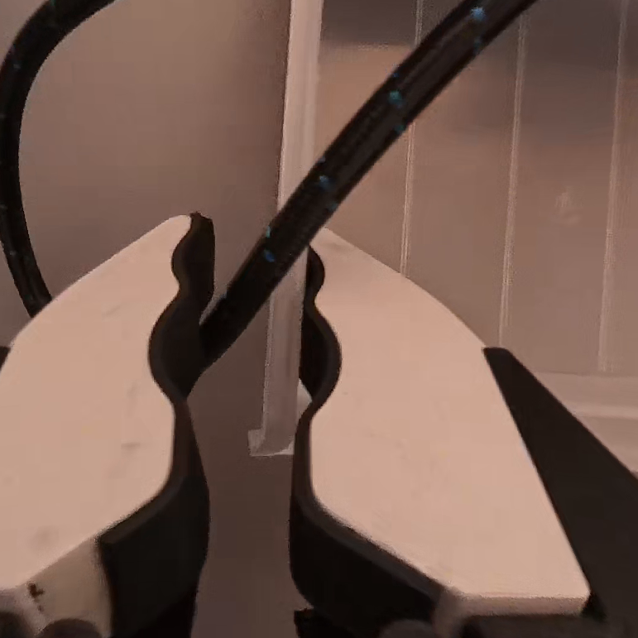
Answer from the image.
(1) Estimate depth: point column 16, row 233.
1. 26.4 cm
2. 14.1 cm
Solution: 2. 14.1 cm
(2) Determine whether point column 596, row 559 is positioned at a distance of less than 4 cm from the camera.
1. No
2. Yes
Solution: 1. No
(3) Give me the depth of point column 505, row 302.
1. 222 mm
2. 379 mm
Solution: 1. 222 mm
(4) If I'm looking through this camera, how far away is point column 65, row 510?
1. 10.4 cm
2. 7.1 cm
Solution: 2. 7.1 cm
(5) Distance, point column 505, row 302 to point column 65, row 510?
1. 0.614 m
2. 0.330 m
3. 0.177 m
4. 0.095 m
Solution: 3. 0.177 m
